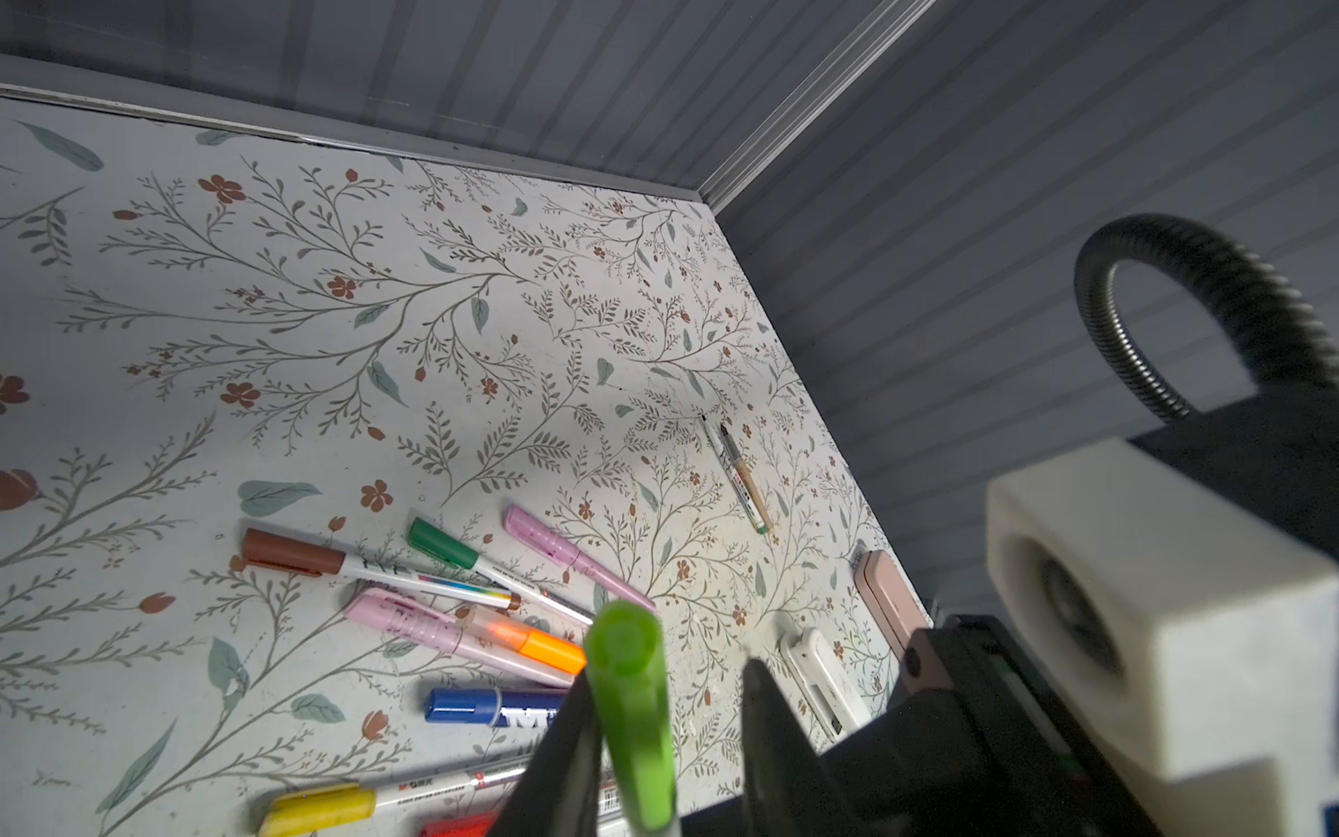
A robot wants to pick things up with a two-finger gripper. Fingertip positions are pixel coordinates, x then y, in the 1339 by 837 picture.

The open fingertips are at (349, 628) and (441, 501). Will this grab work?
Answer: No

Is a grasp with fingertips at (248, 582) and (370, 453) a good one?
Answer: No

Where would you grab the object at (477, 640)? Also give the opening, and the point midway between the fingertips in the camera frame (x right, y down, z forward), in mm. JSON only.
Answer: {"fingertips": [[404, 670], [474, 534]], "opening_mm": 77, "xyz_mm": [-132, 96, 272]}

